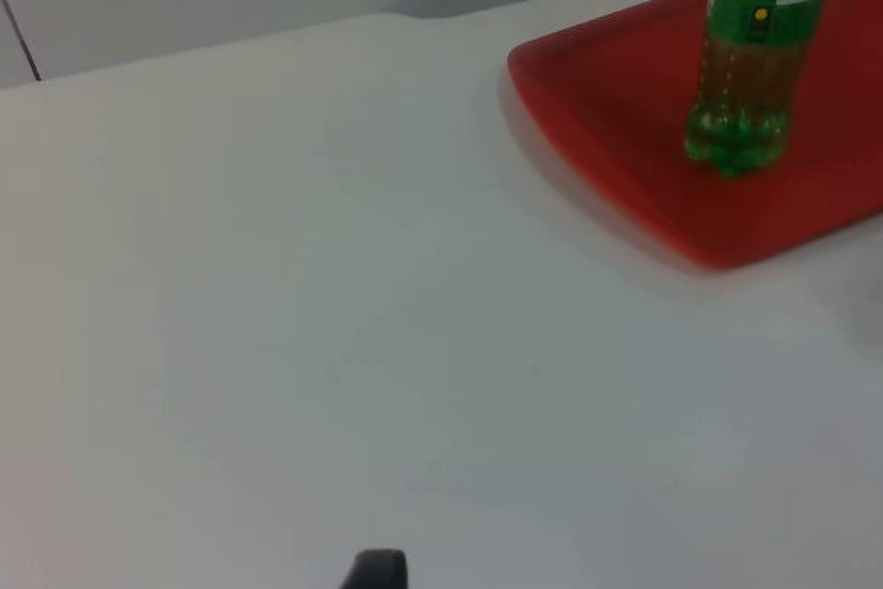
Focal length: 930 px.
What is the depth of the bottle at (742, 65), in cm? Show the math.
Physical size ≈ 5.5 cm
Opposite edges: (703, 56), (797, 79)
Size in pixels = √((797 - 703)² + (79 - 56)²) = 97 px
Depth = focal length × physical size / size in pixels = 930 × 5.5 / 97 = 52.7 cm
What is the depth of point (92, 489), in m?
0.465
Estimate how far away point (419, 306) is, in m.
0.534
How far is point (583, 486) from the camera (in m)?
0.452
